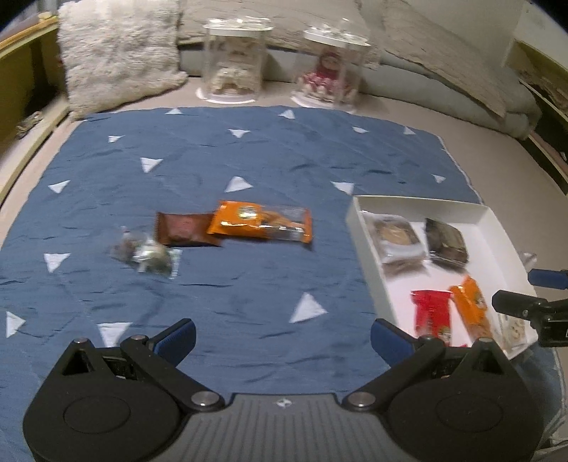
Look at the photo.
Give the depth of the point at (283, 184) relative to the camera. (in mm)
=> 413 mm
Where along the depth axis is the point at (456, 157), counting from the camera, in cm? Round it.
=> 62 cm
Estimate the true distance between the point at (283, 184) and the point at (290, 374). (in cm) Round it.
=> 29 cm
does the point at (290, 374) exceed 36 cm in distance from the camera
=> no
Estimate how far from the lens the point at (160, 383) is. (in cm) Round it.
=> 6 cm
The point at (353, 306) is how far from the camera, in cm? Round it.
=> 31 cm
